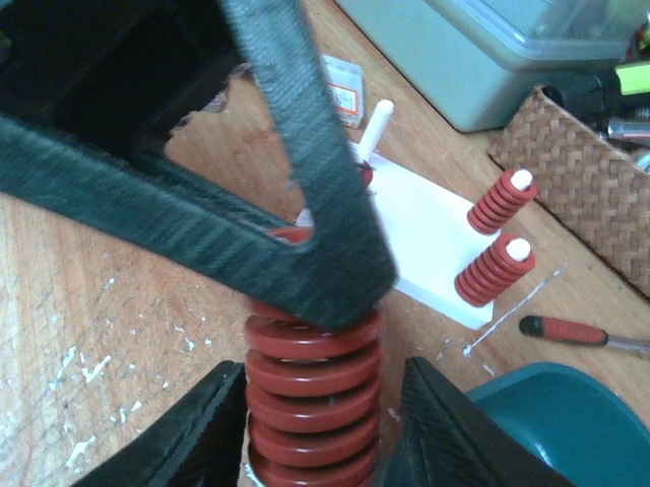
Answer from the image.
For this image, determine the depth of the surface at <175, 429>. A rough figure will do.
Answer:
Around 6 centimetres.
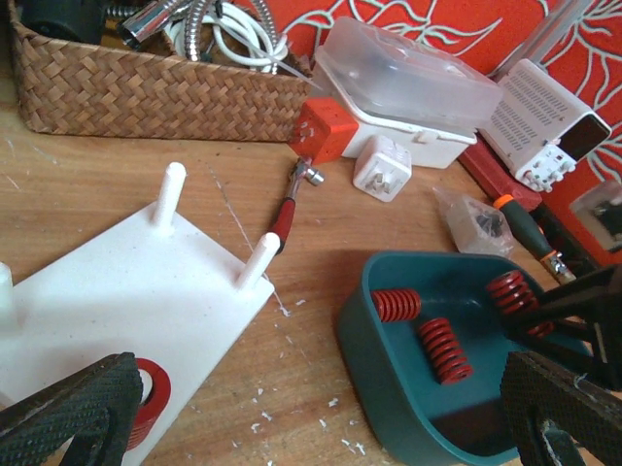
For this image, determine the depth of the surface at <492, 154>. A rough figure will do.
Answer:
Around 69 centimetres.
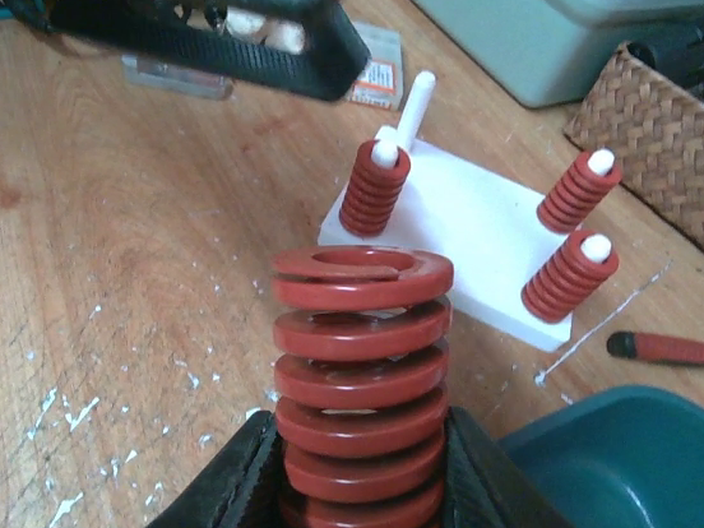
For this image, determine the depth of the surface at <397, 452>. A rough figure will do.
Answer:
Around 8 centimetres.
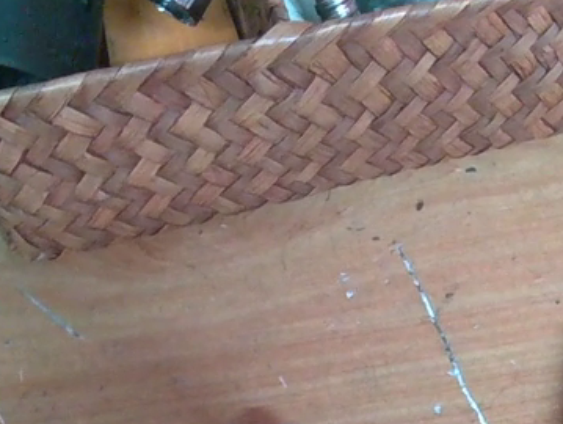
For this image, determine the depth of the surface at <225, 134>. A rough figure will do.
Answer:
Around 20 centimetres.
